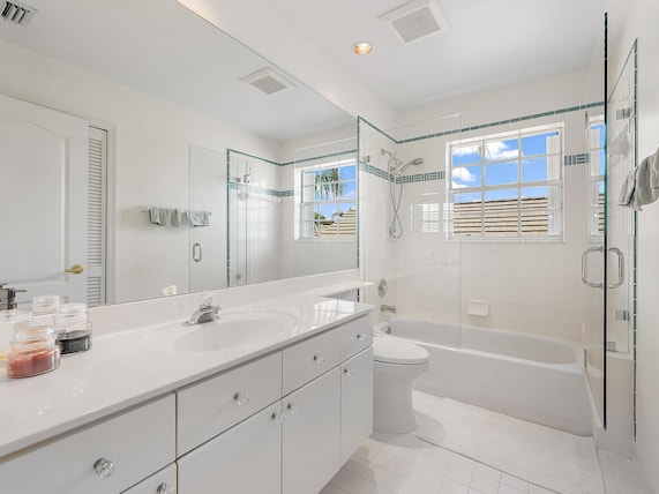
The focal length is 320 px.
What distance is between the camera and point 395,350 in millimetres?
2025

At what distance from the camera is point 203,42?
1.49 metres

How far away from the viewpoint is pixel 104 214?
1.15m

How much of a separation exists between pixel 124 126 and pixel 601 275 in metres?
2.31

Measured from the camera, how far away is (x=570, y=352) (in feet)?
7.80

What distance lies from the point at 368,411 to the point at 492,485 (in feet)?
2.22

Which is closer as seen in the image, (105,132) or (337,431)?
(105,132)

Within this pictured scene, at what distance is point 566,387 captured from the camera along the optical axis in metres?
1.96

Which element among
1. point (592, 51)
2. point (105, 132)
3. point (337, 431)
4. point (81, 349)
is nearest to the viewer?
point (81, 349)

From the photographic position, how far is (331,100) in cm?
236

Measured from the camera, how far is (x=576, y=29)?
6.80ft

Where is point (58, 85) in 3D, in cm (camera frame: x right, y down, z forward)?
(-88, -53, 104)

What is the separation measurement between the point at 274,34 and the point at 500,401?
2.81 metres

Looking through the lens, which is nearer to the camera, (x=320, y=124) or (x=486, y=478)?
(x=486, y=478)

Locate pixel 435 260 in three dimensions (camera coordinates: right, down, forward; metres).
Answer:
(0.93, 0.12, 2.76)

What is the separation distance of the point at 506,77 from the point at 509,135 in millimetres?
477

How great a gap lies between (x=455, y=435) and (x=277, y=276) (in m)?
1.47

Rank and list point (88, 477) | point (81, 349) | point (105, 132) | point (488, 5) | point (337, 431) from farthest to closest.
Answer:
point (488, 5) > point (337, 431) > point (105, 132) > point (81, 349) > point (88, 477)

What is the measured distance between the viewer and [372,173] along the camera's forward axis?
2785 mm

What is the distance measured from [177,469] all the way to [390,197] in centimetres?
262

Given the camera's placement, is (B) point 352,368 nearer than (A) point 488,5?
Yes

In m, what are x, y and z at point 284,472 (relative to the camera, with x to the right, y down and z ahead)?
(-0.16, 0.80, 1.12)

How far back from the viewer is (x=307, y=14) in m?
1.94
